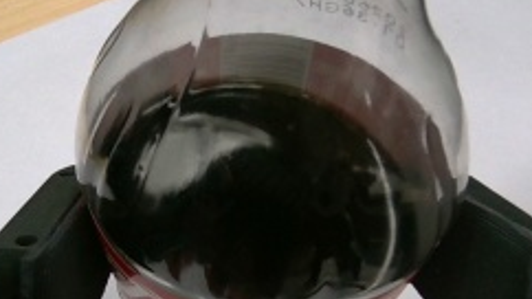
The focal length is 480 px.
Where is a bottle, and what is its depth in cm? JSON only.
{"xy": [271, 150], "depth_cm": 6.6}
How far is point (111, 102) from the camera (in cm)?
7.5
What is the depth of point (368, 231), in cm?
6.9
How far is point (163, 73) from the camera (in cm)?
6.9
